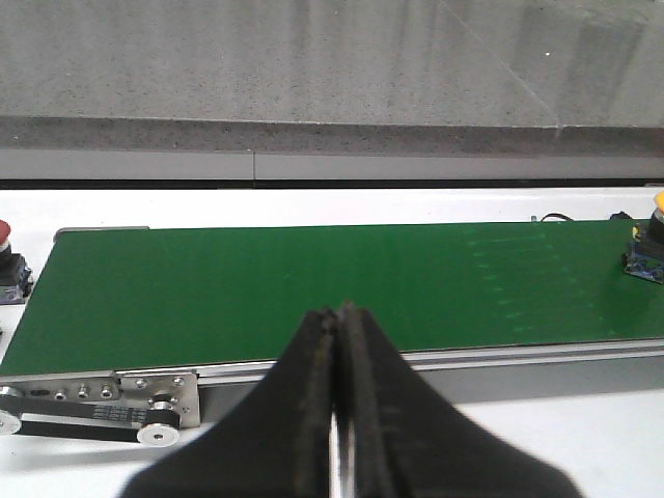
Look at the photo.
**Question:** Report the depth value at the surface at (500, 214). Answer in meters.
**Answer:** 0.62

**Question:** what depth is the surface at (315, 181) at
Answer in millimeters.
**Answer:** 645

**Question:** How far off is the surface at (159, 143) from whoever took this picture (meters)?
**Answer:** 0.58

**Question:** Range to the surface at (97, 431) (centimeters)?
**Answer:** 34

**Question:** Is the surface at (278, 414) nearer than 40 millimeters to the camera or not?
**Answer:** no

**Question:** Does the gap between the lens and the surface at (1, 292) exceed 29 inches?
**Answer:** no

